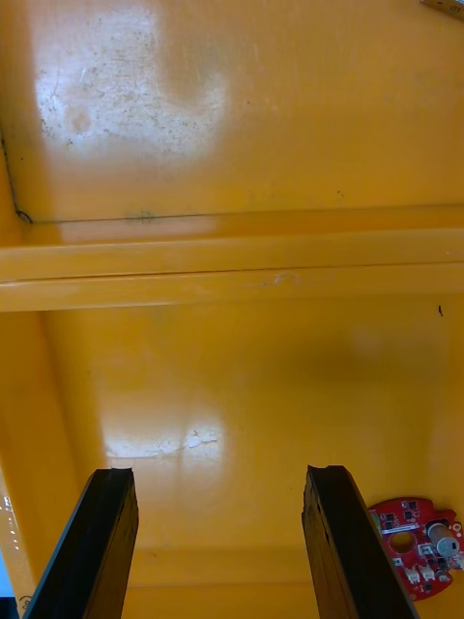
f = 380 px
Of point (225,604) and point (41,555), the one farther from the camera is point (225,604).
The front-to-back separation from point (88,239) back to point (333,216) is 3.7 centimetres.
Relative to the camera, point (391,311) sits at a depth of 24.6 centimetres.
From the lens, point (243,475) is about 28.9 centimetres away.
From the lens, point (308,374) is about 26.1 centimetres away.
